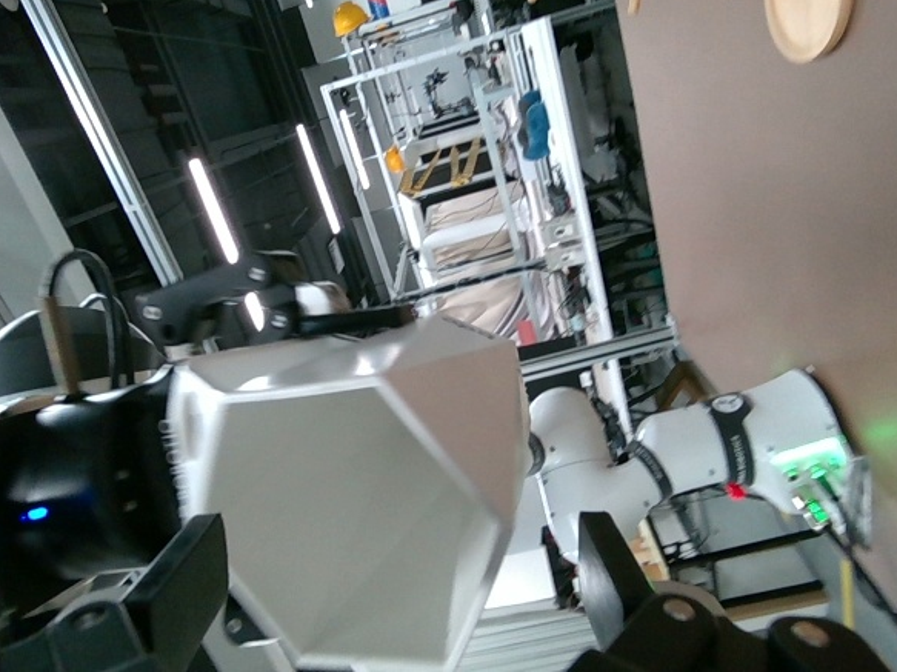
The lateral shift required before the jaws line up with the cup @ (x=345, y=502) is 0.7 inches to the left.
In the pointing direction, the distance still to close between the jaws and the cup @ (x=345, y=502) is 0.6 inches.
